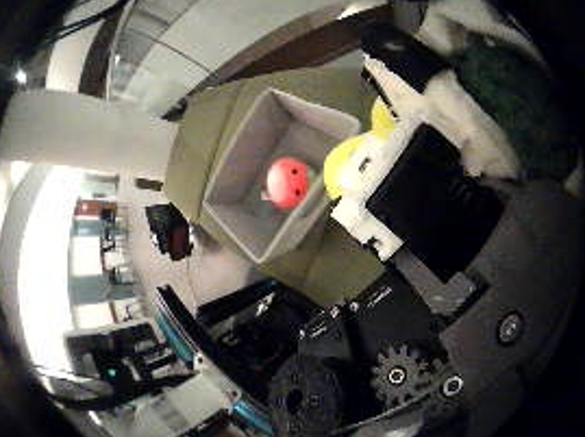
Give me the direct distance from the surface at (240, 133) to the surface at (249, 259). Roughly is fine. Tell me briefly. Looks like 41 centimeters.
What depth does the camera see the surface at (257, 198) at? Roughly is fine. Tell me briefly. It's 51 centimeters away.
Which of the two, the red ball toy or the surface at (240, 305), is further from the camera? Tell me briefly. My answer is the surface at (240, 305).
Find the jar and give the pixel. I don't see any jar in this image.
